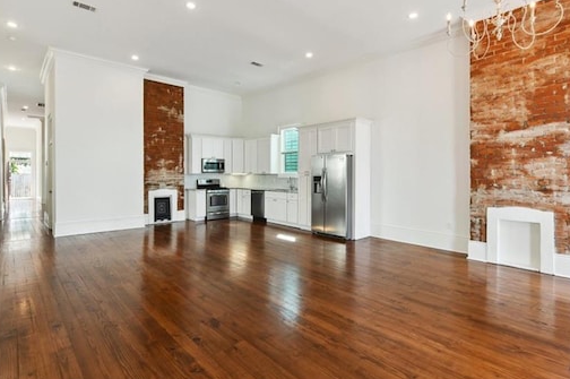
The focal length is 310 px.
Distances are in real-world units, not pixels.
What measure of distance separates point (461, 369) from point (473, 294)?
5.13ft

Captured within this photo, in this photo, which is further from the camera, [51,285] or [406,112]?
[406,112]

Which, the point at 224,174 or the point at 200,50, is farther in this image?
the point at 224,174

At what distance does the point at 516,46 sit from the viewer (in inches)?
173

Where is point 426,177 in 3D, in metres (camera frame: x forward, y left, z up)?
(5.64, -2.51, 0.23)

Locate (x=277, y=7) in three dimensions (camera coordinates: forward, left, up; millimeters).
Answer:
(4327, 110, 2566)

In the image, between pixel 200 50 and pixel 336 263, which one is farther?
pixel 200 50

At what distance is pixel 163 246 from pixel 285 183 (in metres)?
3.98

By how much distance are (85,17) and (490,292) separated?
6575mm

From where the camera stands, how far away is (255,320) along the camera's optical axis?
8.98 feet

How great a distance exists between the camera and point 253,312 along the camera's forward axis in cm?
289

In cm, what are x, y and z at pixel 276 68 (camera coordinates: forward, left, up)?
(694, 20, 273)

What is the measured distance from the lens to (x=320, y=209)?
6.51 m

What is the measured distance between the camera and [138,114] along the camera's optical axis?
23.0 feet

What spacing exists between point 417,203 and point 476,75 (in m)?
2.25

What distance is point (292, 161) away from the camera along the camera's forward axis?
27.3 ft

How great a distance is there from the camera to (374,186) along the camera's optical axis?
252 inches

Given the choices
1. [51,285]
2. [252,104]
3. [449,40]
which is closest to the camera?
[51,285]

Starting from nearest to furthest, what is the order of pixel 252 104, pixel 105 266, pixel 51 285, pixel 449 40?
pixel 51 285 < pixel 105 266 < pixel 449 40 < pixel 252 104

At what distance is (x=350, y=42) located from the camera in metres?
5.49

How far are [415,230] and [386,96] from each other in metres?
2.62

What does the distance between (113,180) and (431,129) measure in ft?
21.2

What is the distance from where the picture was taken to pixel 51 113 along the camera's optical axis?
648 centimetres
